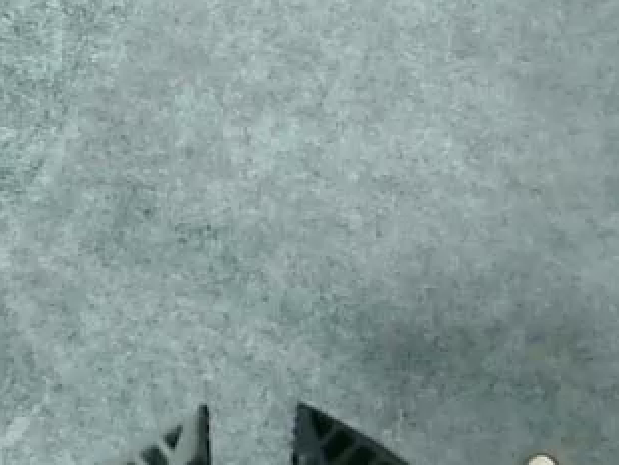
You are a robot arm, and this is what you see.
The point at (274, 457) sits 0.201m from the camera.
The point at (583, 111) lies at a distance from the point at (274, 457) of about 0.108m.
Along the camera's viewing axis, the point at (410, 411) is 0.204m out.
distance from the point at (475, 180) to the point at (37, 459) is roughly 0.118m
